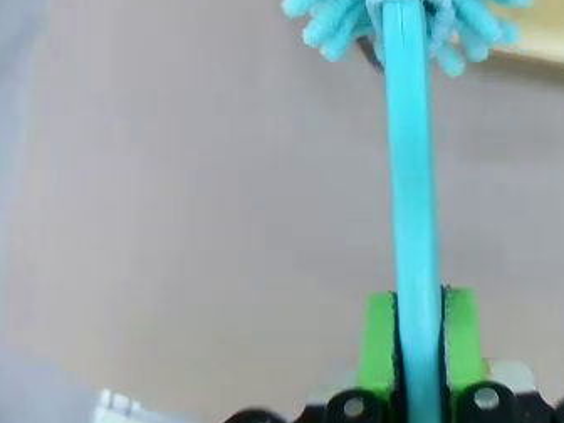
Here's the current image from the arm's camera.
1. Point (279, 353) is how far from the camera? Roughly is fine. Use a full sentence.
From where the picture was taken, point (279, 353) is about 24 inches away.
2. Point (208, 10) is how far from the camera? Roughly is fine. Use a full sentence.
From where the picture was taken, point (208, 10) is about 24 inches away.
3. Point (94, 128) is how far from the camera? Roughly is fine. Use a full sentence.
From where the picture was taken, point (94, 128) is about 25 inches away.
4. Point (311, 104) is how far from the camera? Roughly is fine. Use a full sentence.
From where the picture was taken, point (311, 104) is about 23 inches away.
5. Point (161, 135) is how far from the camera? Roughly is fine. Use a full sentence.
From where the picture was taken, point (161, 135) is about 25 inches away.
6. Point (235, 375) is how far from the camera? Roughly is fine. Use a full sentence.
From where the picture was taken, point (235, 375) is about 24 inches away.
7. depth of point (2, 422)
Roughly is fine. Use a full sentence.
From the lens, point (2, 422) is about 70 inches away.
